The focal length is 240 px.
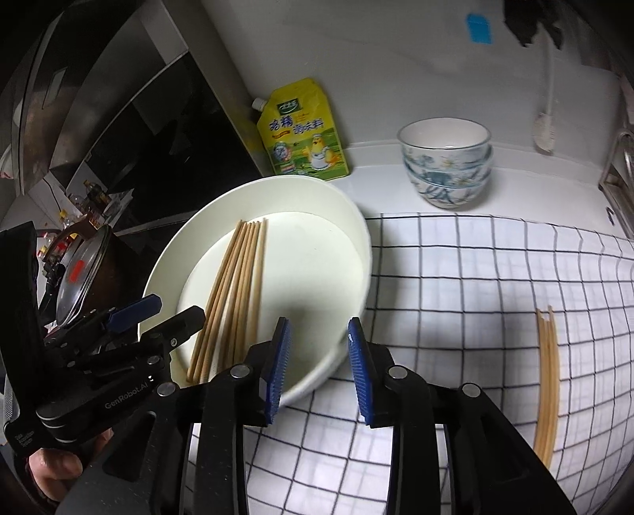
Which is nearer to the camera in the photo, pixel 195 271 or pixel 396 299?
pixel 396 299

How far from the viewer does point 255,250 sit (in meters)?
0.313

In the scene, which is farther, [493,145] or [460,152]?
[493,145]

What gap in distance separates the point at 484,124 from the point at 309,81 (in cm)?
27.6

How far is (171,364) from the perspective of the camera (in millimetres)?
239

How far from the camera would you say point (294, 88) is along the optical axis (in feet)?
0.966

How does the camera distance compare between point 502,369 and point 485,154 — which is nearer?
point 502,369

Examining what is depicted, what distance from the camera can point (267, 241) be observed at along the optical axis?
0.318 meters

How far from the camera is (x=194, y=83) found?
22.7 centimetres

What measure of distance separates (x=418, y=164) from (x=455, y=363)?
0.214 meters

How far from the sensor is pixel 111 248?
25.8 cm

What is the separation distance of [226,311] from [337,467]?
0.700ft

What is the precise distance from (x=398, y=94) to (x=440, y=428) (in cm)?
40.8

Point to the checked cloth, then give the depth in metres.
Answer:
[456,285], 0.231 metres

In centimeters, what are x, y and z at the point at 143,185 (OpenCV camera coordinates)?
(-41.2, -19.8, 43.8)

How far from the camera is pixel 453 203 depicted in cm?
25.9

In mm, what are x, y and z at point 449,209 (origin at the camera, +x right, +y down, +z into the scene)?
(173, -80, 282)

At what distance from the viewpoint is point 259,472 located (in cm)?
18.1
